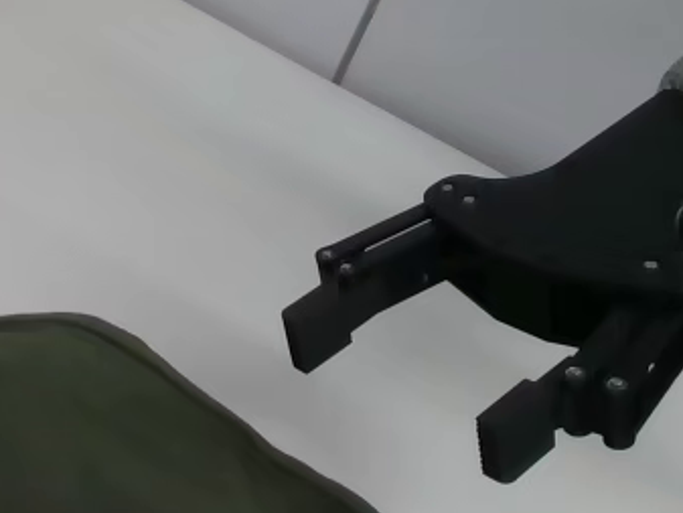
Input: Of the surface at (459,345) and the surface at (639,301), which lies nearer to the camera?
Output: the surface at (639,301)
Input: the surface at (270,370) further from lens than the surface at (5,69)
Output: no
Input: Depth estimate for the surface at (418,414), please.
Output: 53cm
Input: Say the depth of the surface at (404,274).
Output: 34cm
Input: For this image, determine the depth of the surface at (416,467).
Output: 50cm
